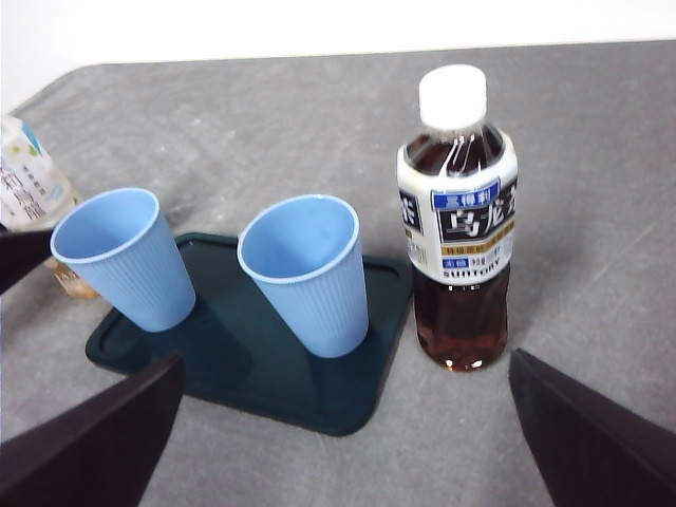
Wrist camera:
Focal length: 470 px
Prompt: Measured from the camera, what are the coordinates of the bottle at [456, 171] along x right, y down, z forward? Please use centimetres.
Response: (5.2, -3.8, 22.3)

